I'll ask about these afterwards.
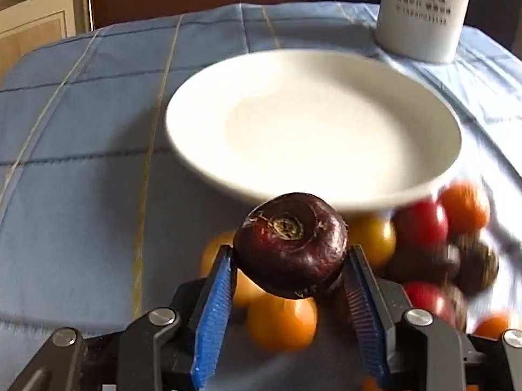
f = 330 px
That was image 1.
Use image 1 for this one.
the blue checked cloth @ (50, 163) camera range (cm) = 26.2
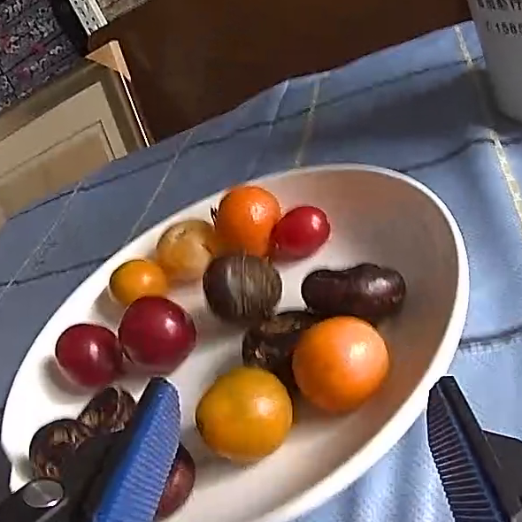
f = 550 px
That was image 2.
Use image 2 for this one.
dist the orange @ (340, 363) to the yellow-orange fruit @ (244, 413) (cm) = 4.0
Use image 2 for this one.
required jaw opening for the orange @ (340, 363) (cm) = 3.8
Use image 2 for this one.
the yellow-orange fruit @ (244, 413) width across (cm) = 3.7
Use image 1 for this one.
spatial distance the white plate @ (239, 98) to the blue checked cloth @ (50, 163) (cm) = 20.5
